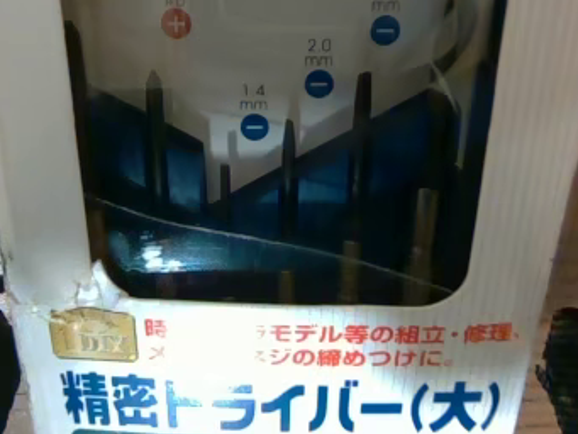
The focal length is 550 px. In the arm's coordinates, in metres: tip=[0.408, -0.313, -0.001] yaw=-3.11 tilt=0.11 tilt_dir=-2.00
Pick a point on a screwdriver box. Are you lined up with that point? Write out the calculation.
Screwdriver box: at (283, 36)
Going straight down, the gripper lands at: (275, 355)
Error right in the picture ≈ 0.002 m
Error up in the picture ≈ 0.055 m
Picture right, in the arm's axes = (cos(yaw), sin(yaw)) = (cos(-3.11), sin(-3.11)) = (-1.000, -0.032)
Picture up, in the arm's axes = (-sin(yaw), cos(yaw)) = (0.032, -1.000)
Move = error right · picture right + error up · picture up = 0.002 · (-1.000, -0.032) + 0.055 · (0.032, -1.000) = (0.000, -0.055) m
Goal = tip + move = (0.408, -0.313) + (0.000, -0.055) = (0.408, -0.368) m
Length of the move = √(0.000² + (-0.055)²) = 0.055 m
Lined up (within 0.02 m)? 0.055 ≥ 0.02, so no
